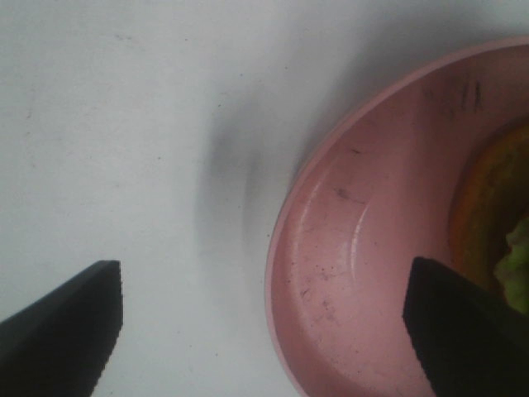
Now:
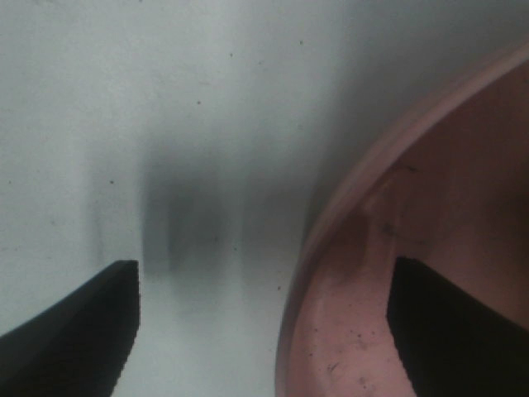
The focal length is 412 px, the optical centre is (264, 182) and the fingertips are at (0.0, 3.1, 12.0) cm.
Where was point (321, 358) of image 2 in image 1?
[296, 284]
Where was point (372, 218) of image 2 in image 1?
[330, 184]
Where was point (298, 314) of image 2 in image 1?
[279, 248]
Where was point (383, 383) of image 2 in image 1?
[339, 306]
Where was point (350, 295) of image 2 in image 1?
[316, 239]
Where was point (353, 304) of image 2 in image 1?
[318, 246]
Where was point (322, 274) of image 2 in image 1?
[297, 223]
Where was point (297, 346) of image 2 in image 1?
[278, 273]
